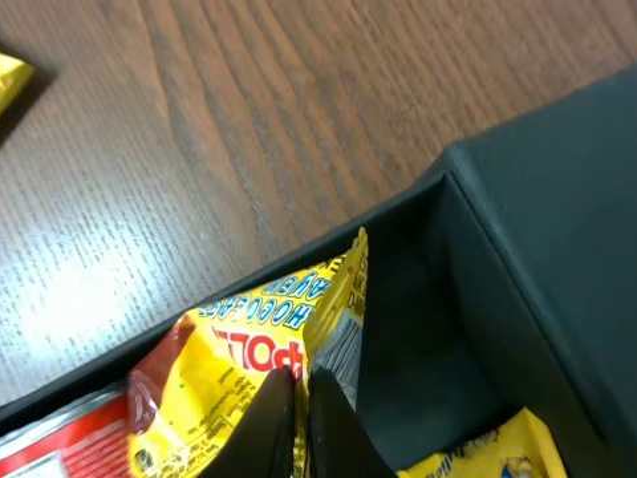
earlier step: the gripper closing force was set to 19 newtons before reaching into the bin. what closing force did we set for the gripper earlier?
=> it was set to 19 newtons.
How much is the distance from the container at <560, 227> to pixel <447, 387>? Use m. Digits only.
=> 0.093
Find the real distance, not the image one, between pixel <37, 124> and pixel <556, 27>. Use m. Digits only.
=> 0.242
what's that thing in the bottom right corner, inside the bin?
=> a yellow packet
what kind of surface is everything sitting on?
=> it's a brown surface with a wood grain look.
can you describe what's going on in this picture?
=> a dark gripper is at a yellow packet with red and blue lettering in a black bin, with other yellow and red items around it on a wood-grain surface.
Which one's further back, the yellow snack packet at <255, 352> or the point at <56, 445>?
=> point at <56, 445>
